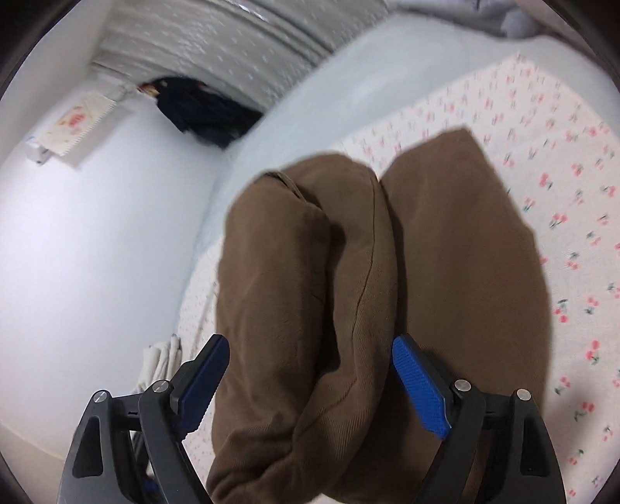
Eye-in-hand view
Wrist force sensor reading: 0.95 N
Of pixel (141, 340) and pixel (247, 91), which sits deeper in the scene?
=> Pixel (247, 91) lies farther out.
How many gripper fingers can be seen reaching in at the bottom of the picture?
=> Two gripper fingers are visible.
I'd like to know which is nearer the camera: pixel (512, 216) or the spot at (348, 97).
=> Pixel (512, 216), by the look of it.
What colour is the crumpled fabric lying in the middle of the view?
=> Brown
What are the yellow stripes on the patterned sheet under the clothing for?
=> The sheet doesn't have yellow stripes; it has a small red or pink print scattered over a pale background.
Is pixel (147, 275) out past 1.1 m from the camera? Write 1 for yes and 0 for no.
=> 1
Estimate how far from the lens pixel (438, 231) is.
=> Maybe 0.142 m.
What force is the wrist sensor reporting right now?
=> 0.95 N
